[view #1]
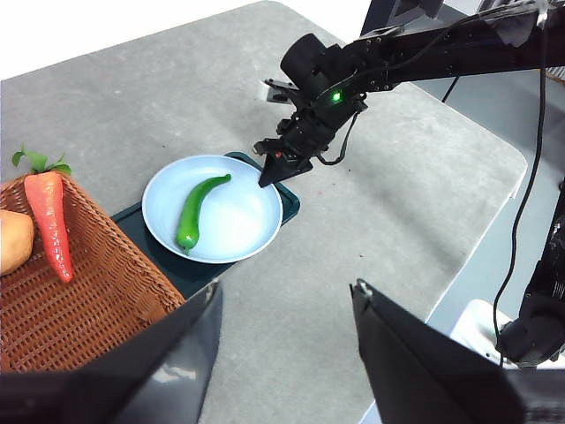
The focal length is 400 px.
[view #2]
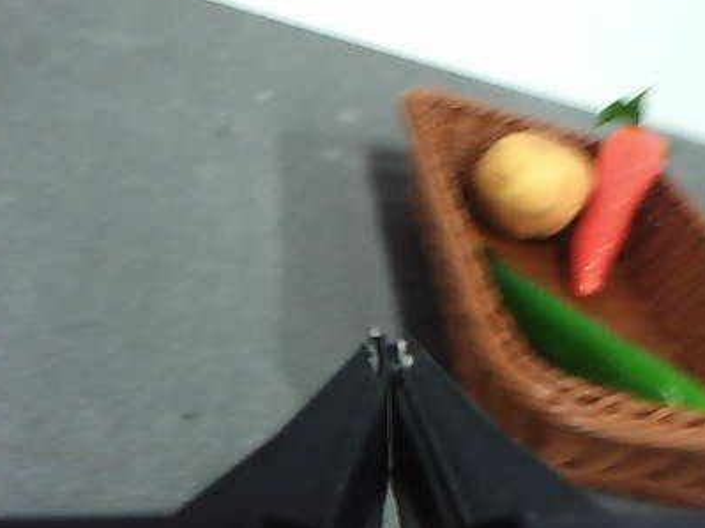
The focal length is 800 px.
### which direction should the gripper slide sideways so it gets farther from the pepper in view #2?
left

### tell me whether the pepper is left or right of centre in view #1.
left

